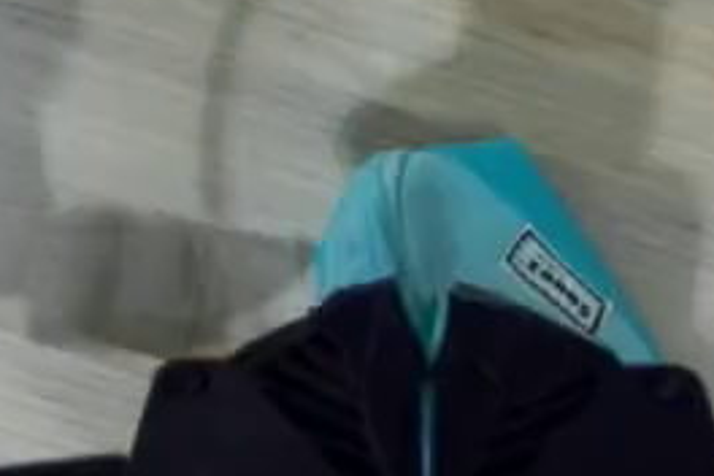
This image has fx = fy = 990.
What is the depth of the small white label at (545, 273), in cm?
26.5
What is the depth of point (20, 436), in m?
0.341
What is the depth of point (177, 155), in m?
0.318
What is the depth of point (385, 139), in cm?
31.3
